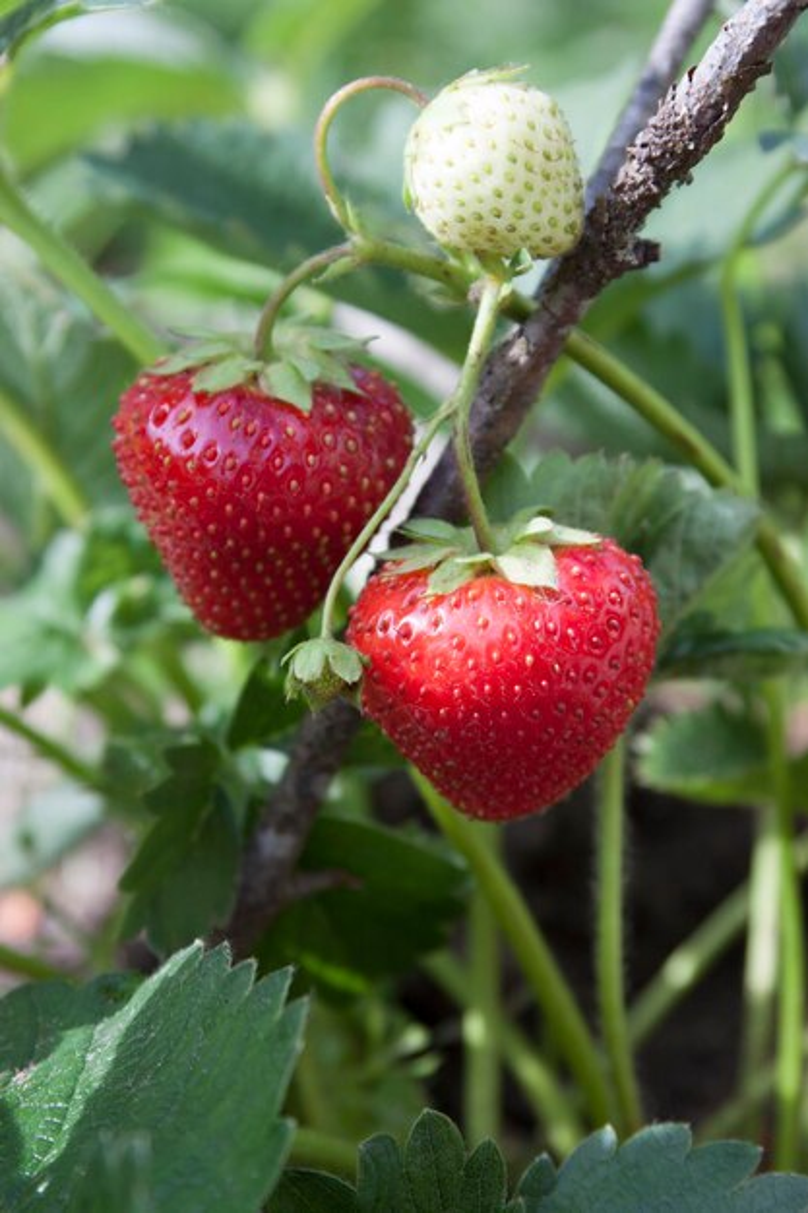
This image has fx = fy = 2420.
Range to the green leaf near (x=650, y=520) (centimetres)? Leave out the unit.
29.5

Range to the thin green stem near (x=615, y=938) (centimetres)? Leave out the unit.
31.6

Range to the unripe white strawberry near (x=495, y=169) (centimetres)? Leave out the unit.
24.8

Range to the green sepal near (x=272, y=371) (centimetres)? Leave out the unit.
27.3

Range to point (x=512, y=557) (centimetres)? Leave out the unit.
25.9

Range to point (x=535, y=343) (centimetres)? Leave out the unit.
26.8

